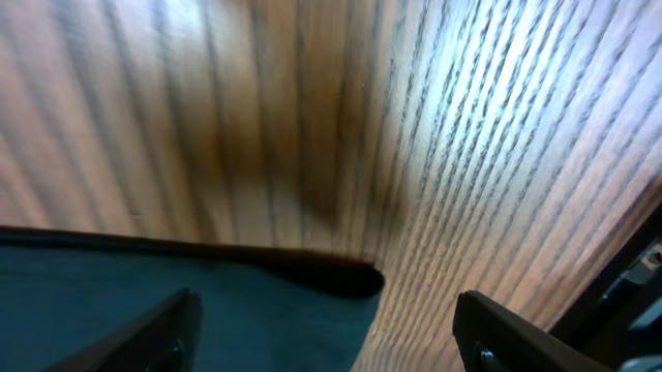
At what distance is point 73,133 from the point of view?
0.276 feet

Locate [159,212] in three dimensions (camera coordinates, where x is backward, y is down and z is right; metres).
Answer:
(-0.100, 0.008, -0.050)

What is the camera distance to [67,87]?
0.077m

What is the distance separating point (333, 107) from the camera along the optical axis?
0.279ft

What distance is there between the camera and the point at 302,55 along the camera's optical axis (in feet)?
0.253

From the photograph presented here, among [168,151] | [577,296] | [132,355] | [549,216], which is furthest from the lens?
[577,296]

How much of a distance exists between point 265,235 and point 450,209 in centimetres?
6.0

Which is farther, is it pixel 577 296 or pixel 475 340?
pixel 577 296

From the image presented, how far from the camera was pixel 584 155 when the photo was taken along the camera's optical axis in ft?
0.326

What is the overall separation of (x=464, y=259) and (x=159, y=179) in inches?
4.16

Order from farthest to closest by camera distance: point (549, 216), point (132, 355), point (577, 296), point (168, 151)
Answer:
point (577, 296), point (549, 216), point (168, 151), point (132, 355)

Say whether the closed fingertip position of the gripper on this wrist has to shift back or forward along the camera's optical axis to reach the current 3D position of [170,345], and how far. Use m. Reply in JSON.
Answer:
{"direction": "back", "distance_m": 0.018}

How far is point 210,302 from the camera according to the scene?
0.407ft

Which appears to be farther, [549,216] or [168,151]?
[549,216]

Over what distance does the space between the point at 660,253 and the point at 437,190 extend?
87 millimetres

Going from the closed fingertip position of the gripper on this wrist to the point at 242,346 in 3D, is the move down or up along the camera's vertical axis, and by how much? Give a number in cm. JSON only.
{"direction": "down", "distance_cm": 3.4}

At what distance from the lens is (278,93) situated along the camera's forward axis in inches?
3.22

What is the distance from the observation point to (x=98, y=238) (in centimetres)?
10.4

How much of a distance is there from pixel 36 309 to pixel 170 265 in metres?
0.057

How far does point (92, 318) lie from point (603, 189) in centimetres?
18.6

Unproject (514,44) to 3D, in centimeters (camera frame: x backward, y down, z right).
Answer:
(-7.9, -3.3, 4.4)

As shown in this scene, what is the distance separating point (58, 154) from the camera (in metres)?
0.087

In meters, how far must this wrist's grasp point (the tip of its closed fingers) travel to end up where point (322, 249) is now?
0.023

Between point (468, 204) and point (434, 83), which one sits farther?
point (468, 204)

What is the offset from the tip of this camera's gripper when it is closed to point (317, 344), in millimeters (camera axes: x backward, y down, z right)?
(-50, 35, -4)

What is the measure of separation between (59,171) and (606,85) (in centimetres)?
14.7

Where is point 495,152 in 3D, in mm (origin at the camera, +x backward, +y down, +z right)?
(-96, -9, 48)
